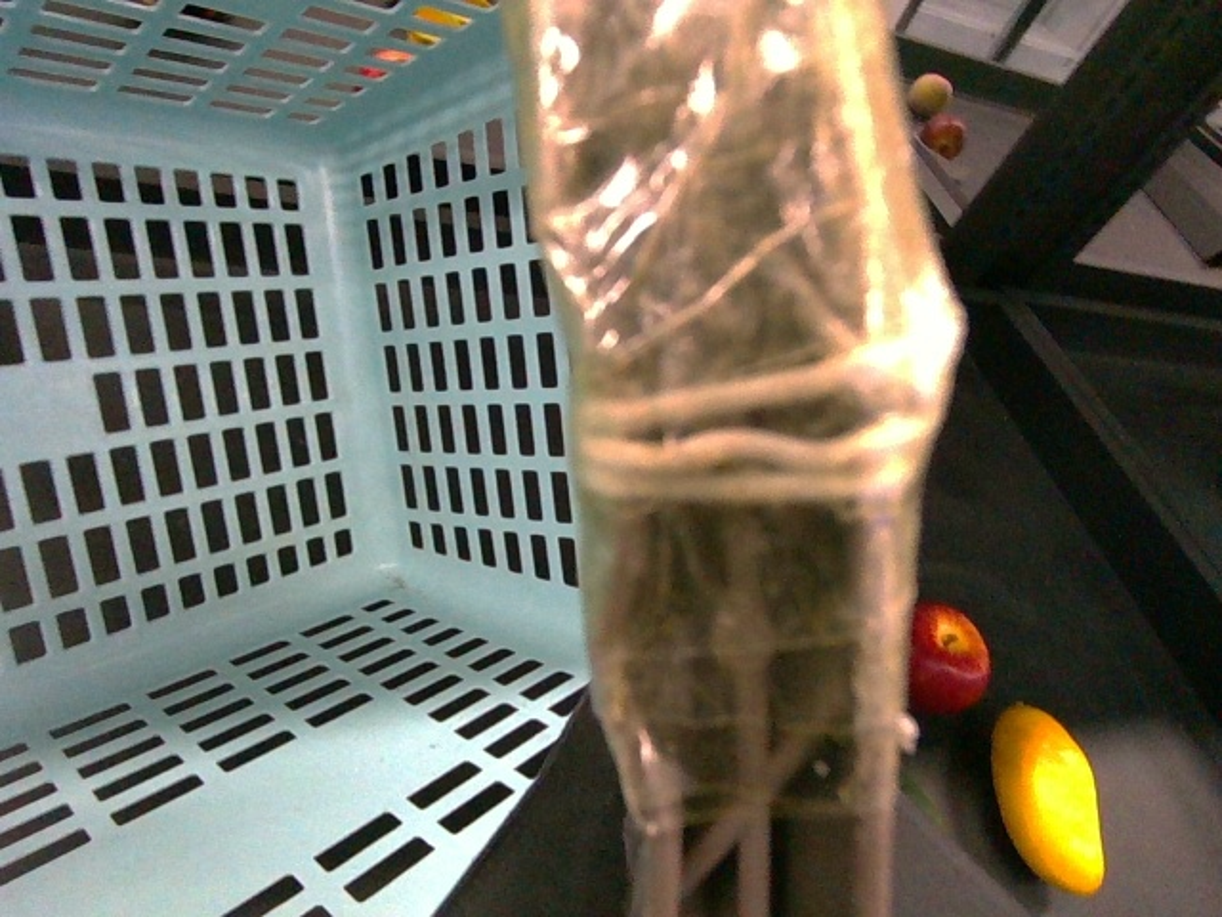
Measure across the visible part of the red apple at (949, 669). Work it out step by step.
Real size: about 7.9 cm
Edges: (949, 606), (949, 713)
Size in pixels = 713 - 606 = 107 px
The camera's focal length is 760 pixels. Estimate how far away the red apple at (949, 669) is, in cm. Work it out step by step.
Depth = focal length * real size / size in pixels = 760 * 7.9 / 107 = 56.1 cm
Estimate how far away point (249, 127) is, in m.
0.286
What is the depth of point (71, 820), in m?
0.231
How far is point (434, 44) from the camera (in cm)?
24.4
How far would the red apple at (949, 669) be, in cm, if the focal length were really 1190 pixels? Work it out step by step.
Depth = focal length * real size / size in pixels = 1190 * 7.9 / 107 = 87.9 cm
